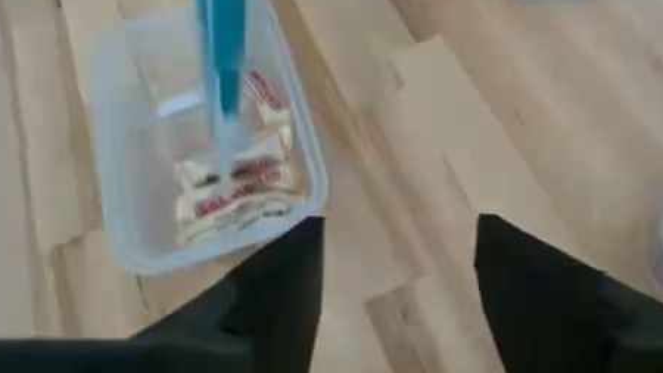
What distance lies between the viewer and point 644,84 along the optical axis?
318mm

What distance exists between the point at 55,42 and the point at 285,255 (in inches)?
15.44

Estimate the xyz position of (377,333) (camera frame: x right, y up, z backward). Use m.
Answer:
(0.027, -0.084, -0.278)

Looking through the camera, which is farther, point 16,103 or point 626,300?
point 16,103

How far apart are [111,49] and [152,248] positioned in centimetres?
17.2

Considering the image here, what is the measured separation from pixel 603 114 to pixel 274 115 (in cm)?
22.5

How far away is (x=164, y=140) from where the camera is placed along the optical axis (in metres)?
0.34

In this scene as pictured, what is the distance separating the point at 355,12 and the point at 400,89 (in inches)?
3.12

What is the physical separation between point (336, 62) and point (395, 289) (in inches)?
6.67

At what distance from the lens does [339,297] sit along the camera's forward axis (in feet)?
0.94

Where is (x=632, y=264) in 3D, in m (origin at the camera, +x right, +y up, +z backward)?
(0.178, -0.046, -0.275)

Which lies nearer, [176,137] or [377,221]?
[377,221]

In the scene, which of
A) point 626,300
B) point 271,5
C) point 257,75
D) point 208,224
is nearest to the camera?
point 626,300

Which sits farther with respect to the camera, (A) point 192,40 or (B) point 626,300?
(A) point 192,40

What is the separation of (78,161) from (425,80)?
0.25 m

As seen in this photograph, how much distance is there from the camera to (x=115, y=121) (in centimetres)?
35.3

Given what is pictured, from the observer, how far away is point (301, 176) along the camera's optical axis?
32.2cm

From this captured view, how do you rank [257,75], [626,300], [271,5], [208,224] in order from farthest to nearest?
[271,5] > [257,75] > [208,224] > [626,300]

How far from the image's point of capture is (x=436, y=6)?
0.36m

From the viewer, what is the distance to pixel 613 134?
0.31m

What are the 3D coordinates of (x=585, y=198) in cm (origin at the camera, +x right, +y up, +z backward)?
(16.0, -0.7, -29.3)

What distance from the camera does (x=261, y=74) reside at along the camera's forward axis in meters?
0.35

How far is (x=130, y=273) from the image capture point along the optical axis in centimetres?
30.9
